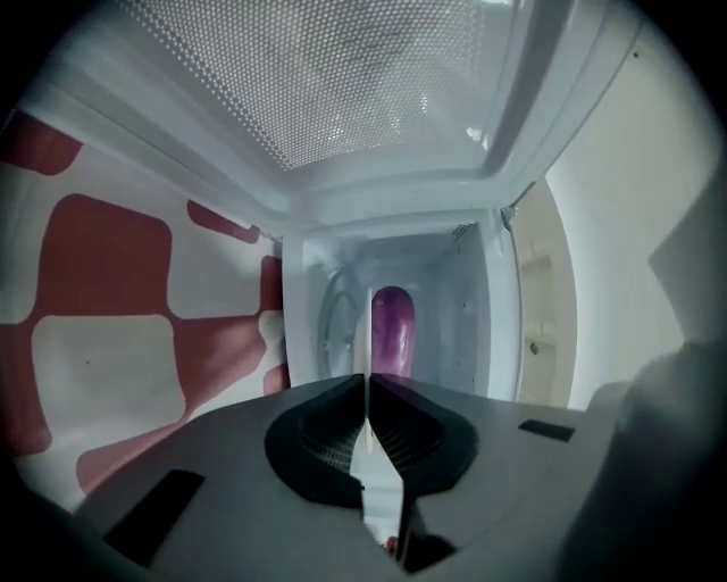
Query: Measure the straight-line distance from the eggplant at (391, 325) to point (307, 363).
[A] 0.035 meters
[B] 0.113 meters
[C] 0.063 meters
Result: [B]
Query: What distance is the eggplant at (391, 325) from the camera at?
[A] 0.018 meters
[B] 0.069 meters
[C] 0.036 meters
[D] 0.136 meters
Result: [D]
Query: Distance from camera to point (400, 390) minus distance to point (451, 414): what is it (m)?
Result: 0.026 meters
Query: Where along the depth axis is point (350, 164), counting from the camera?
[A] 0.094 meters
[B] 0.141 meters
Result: [A]
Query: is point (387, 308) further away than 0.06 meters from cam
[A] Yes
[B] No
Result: [A]
